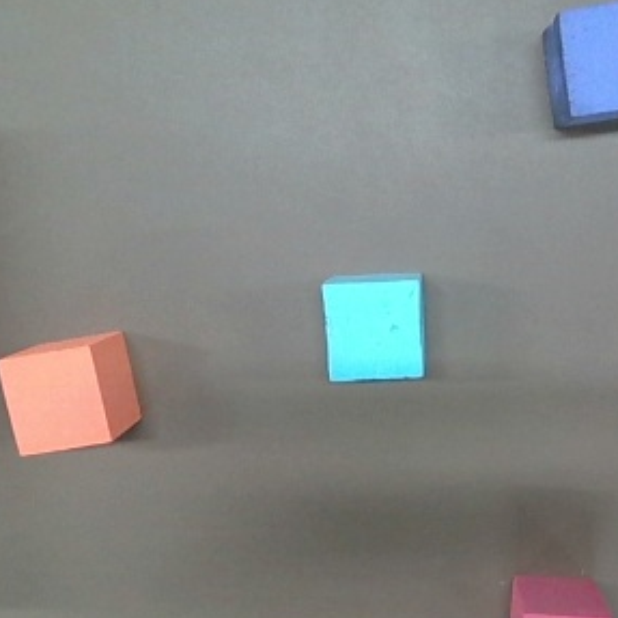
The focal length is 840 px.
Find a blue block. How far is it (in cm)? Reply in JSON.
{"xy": [606, 48], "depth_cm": 46.8}
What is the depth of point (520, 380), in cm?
56.8
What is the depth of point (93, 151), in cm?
53.9
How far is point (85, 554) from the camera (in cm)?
59.6
